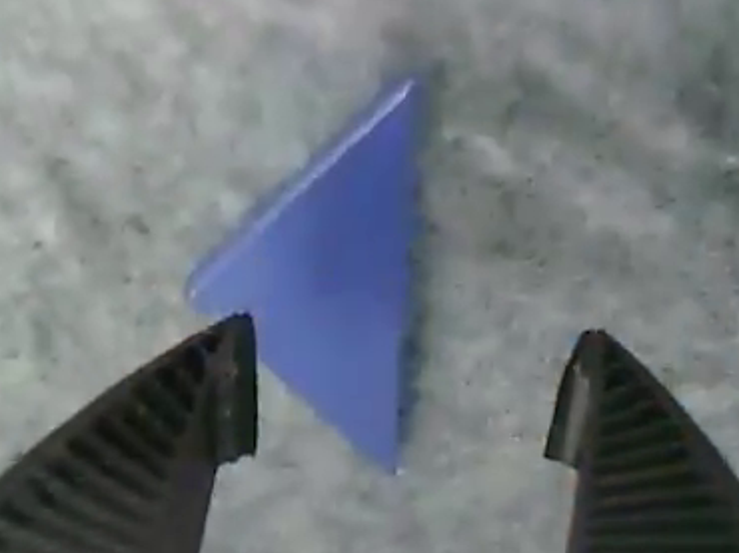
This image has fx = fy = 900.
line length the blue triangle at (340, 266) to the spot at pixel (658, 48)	6cm.
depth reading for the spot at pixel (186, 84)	14cm.
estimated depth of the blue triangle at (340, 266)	15cm.
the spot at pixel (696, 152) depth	15cm.
